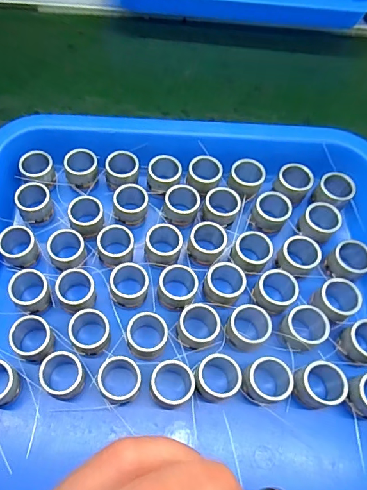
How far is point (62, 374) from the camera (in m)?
0.231
